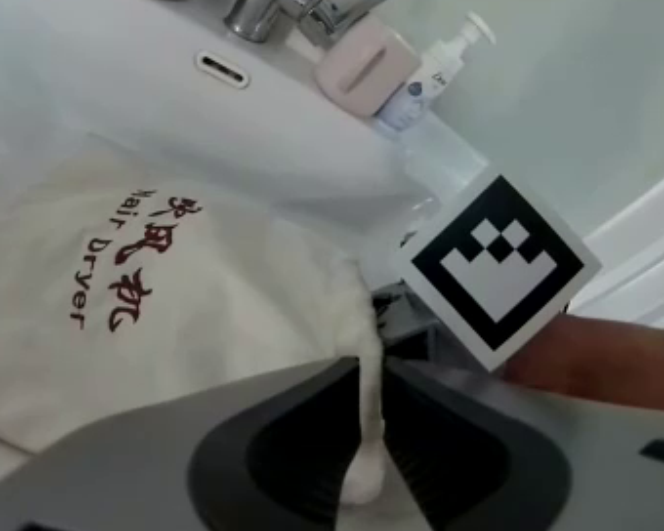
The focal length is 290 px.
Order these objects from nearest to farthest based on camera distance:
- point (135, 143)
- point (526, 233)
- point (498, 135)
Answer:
point (526, 233)
point (135, 143)
point (498, 135)

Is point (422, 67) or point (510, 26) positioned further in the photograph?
point (510, 26)

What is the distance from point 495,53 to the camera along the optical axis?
409mm

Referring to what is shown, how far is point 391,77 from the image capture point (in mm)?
258

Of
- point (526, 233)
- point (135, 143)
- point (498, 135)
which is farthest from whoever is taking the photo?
point (498, 135)

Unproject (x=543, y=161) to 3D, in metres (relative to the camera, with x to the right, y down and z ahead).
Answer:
(0.556, -0.263, 0.621)

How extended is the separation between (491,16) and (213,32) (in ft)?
1.524

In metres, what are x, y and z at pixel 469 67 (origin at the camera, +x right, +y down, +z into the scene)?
(0.254, -0.370, 0.435)

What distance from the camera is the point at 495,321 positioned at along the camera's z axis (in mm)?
104

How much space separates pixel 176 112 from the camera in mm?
257

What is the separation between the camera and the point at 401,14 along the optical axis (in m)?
0.366

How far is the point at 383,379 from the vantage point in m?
0.106

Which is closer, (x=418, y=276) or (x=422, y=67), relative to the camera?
(x=418, y=276)

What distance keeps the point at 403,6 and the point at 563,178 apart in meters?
0.672

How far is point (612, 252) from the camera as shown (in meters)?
0.892

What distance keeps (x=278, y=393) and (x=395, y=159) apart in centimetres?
31.4

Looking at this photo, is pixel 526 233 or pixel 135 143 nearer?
pixel 526 233

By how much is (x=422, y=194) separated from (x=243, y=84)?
257mm

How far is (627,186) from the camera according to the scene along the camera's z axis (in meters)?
0.701

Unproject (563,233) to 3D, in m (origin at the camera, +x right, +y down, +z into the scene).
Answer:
(0.086, -0.010, 0.090)

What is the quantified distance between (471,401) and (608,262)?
1.360 meters

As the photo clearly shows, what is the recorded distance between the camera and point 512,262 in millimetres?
99

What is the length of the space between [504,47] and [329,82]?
16.22 inches
